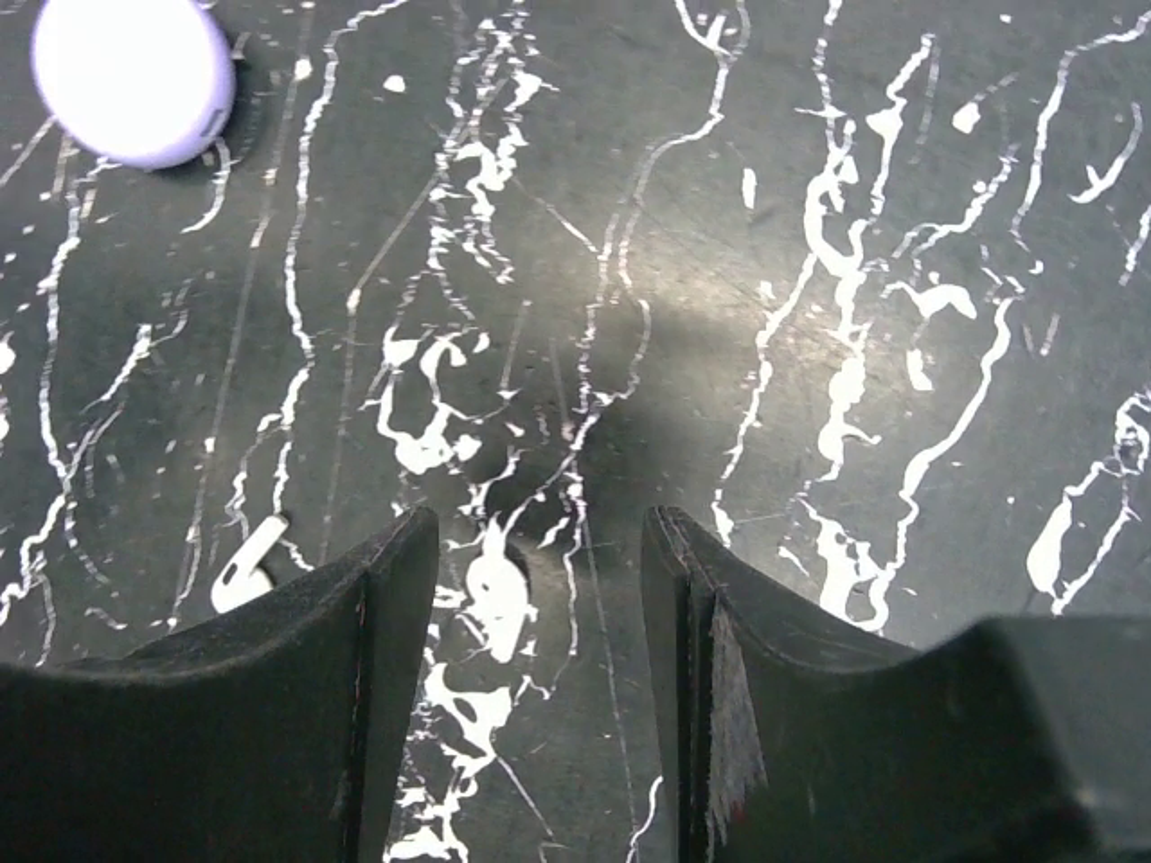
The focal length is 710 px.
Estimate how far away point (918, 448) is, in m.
0.20
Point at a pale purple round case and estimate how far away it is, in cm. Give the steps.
Position in the image: (130, 72)
Edge pixels: (35, 85), (234, 85)
Span in pixels = 234 - 35 = 199 px
True span ≈ 5.0 cm
Depth = focal length * true span / span in pixels = 710 * 5.0 / 199 = 17.8 cm
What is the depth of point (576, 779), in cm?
21.9
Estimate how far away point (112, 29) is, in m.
0.18
